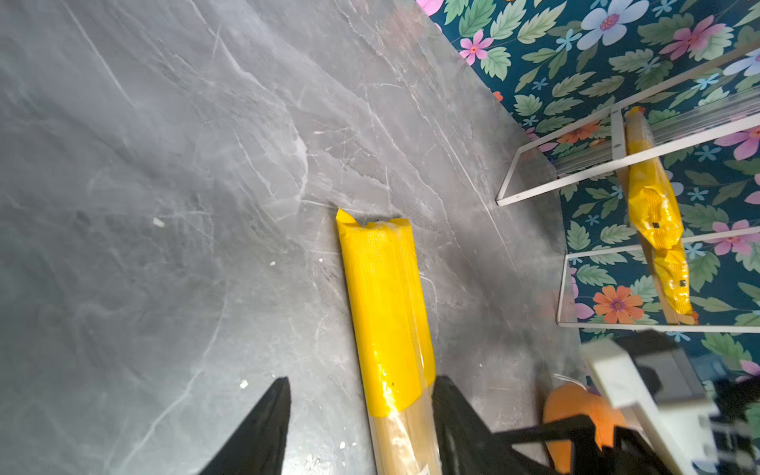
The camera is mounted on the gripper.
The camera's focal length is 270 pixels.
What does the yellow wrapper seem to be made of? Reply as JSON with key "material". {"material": "plastic"}
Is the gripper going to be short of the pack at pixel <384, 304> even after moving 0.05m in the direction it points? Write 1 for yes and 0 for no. 1
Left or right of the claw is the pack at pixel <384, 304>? right
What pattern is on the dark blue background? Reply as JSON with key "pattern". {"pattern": "flowers and leaves"}
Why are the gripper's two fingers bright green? The gripper's two fingers are black, not bright green.
